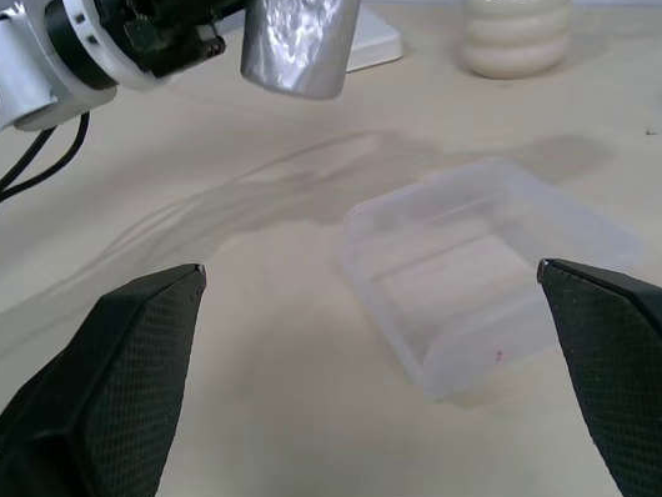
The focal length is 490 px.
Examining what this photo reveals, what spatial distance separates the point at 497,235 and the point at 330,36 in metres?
0.140

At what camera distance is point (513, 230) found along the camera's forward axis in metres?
0.271

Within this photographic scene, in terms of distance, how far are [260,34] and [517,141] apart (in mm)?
211

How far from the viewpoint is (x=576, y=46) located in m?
0.469

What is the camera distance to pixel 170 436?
0.084 metres

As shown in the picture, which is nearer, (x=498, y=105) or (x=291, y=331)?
(x=291, y=331)

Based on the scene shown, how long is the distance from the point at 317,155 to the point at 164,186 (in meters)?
0.129

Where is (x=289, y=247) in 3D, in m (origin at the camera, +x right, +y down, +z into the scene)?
(-0.026, -0.001, 0.303)

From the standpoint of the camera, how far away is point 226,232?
33.2 centimetres

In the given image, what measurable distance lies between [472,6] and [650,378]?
1.412 feet

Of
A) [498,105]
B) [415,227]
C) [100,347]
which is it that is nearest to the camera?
[100,347]

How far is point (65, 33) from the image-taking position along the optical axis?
8.61 inches

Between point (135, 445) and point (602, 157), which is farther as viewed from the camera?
point (602, 157)

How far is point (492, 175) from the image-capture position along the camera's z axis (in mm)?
317

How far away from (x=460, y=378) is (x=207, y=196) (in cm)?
24.8

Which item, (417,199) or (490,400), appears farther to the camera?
(417,199)

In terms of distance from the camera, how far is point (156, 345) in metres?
0.076

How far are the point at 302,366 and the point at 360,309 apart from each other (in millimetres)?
43

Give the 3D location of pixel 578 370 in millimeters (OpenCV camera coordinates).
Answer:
(45, 22, 88)

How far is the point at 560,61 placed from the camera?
43.2 centimetres

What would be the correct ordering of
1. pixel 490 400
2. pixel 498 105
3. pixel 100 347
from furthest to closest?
pixel 498 105 → pixel 490 400 → pixel 100 347

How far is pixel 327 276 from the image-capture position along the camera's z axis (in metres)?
0.274

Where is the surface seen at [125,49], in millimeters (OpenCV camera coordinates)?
(-90, -87, 215)
